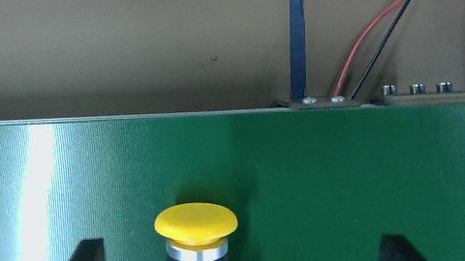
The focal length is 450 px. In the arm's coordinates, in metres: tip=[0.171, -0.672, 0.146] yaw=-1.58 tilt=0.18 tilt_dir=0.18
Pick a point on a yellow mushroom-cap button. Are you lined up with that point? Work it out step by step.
Yellow mushroom-cap button: pixel (195, 224)
Going straight down, the gripper lands at: (235, 206)
Offset right in the image ≈ -0.019 m
Offset up in the image ≈ -0.006 m
Image right, in the arm's axes = (cos(yaw), sin(yaw)) = (cos(-1.58), sin(-1.58)) = (-0.009, -1.000)
Image up, in the arm's axes = (-sin(yaw), cos(yaw)) = (1.000, -0.009)
Move = offset right * image right + offset up * image up = -0.019 * (-0.009, -1.000) + (-0.006) * (1.000, -0.009) = (-0.006, 0.019) m
Goal = tip + move = (0.171, -0.672) + (-0.006, 0.019) = (0.165, -0.653) m
Distance to move = sqrt((-0.006)^2 + 0.019^2) = 0.01992 m
Lined up (within 0.02 m)? 0.01992 < 0.02, so yes
